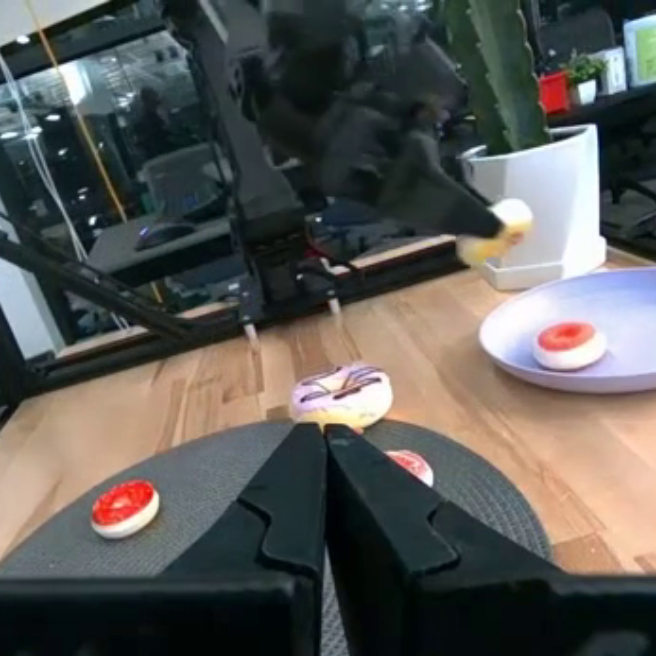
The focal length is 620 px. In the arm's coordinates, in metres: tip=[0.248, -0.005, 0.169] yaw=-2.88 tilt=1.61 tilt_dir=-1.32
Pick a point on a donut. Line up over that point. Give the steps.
Donut: pixel (345, 396)
Where the gripper would land: below the picture
Gap right in the picture ≈ 0.005 m
Gap up in the picture ≈ 0.335 m
Picture right, in the arm's axes = (cos(yaw), sin(yaw)) = (cos(-2.88), sin(-2.88)) = (-0.966, -0.259)
Picture up, in the arm's axes = (-sin(yaw), cos(yaw)) = (0.259, -0.966)
Move = gap right × picture right + gap up × picture up = 0.005 × (-0.966, -0.259) + 0.335 × (0.259, -0.966) = (0.082, -0.325) m
Target = tip + move = (0.248, -0.005) + (0.082, -0.325) = (0.330, -0.330) m
Distance to move = √(0.082² + (-0.325)²) = 0.335 m
Lined up before the move (within 0.02 m)? 0.335 ≥ 0.02, so no
